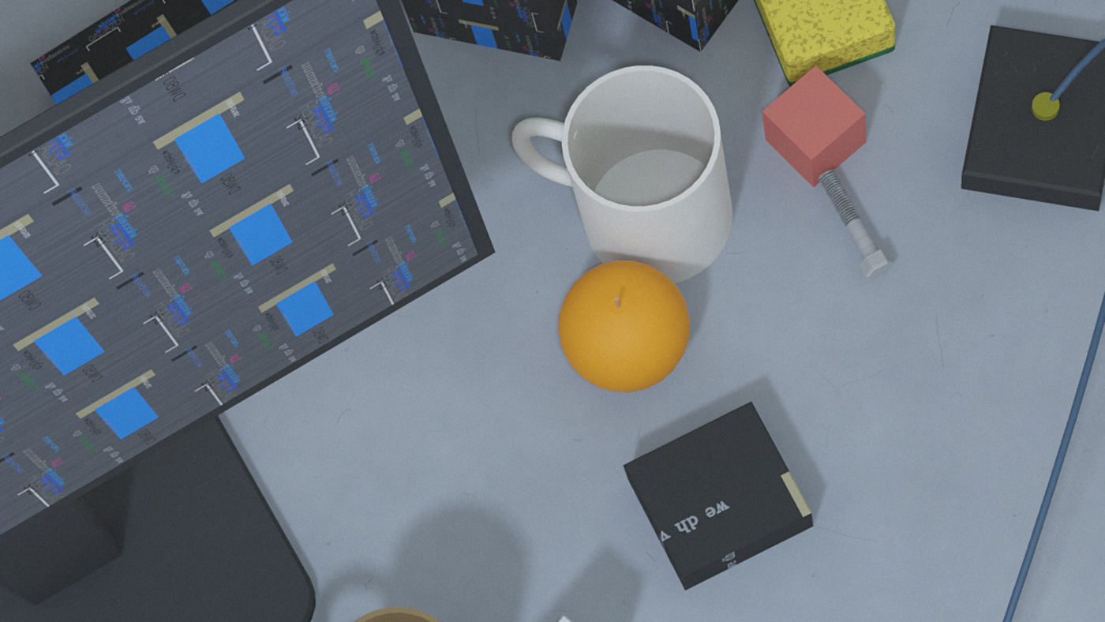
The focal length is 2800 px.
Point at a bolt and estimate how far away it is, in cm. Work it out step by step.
Location: (856, 228)
Edges: (824, 172), (882, 274)
Size in pixels = sqrt((882 - 824)^2 + (274 - 172)^2) = 117 px
Actual size ≈ 6.8 cm
Distance = focal length * actual size / size in pixels = 2800 * 6.8 / 117 = 162.7 cm
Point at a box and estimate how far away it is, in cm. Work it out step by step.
Location: (718, 496)
Edges: (653, 528), (784, 462)
Size in pixels = sqrt((784 - 653)^2 + (528 - 462)^2) = 147 px
Actual size ≈ 7.8 cm
Distance = focal length * actual size / size in pixels = 2800 * 7.8 / 147 = 148.6 cm
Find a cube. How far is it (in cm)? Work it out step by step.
Location: (814, 125)
Edges: (782, 94), (847, 158)
Size in pixels = sqrt((847 - 782)^2 + (158 - 94)^2) = 91 px
Actual size ≈ 5.3 cm
Distance = focal length * actual size / size in pixels = 2800 * 5.3 / 91 = 163.1 cm
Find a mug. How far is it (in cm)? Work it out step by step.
Location: (642, 163)
Edges: (581, 219), (716, 114)
Size in pixels = sqrt((716 - 581)^2 + (219 - 114)^2) = 171 px
Actual size ≈ 9.3 cm
Distance = focal length * actual size / size in pixels = 2800 * 9.3 / 171 = 152.3 cm
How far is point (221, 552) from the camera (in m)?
1.53
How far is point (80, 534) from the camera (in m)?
1.49
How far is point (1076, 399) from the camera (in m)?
1.36
